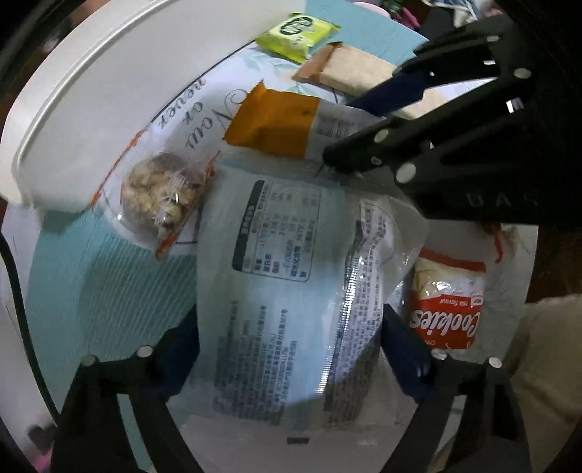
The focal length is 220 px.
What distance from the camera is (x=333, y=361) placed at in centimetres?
8.1

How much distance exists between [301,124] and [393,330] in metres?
0.110

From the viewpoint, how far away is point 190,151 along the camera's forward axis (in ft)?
0.417

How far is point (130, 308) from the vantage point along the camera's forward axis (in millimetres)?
118

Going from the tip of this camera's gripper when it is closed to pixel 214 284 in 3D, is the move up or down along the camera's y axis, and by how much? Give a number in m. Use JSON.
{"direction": "up", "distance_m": 0.020}

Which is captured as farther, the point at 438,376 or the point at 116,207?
the point at 116,207

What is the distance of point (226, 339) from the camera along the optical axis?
0.078m

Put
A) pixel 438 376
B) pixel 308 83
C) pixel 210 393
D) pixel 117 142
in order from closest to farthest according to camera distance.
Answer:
1. pixel 438 376
2. pixel 210 393
3. pixel 117 142
4. pixel 308 83

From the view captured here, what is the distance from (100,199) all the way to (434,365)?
0.221 meters

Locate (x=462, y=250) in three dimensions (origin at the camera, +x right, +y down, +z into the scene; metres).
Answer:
(0.123, 0.003, 0.125)

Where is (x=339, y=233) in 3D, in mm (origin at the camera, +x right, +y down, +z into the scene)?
(20, -5, 88)

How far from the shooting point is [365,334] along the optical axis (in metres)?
0.085

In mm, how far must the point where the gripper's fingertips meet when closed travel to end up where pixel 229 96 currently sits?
149

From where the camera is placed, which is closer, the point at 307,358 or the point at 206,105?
the point at 307,358

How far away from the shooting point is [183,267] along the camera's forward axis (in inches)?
4.77

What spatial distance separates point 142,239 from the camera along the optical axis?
0.122m

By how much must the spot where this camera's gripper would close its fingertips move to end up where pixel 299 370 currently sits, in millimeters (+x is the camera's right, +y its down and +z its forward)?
(4, 14, -52)

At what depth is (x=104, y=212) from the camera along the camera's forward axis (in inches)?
4.83

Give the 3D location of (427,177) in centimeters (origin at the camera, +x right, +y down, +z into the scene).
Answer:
(3.7, -1.9, 4.9)

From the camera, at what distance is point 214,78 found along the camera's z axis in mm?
133

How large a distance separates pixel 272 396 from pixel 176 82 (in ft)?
0.658

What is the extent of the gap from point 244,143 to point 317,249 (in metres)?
0.080

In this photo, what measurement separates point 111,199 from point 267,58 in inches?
6.54

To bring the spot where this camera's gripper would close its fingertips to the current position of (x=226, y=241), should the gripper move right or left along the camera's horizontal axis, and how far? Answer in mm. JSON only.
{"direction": "left", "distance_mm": 25}

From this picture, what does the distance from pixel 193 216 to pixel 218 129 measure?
61 mm

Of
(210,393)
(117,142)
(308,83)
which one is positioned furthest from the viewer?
(308,83)

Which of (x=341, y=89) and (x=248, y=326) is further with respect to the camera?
(x=341, y=89)
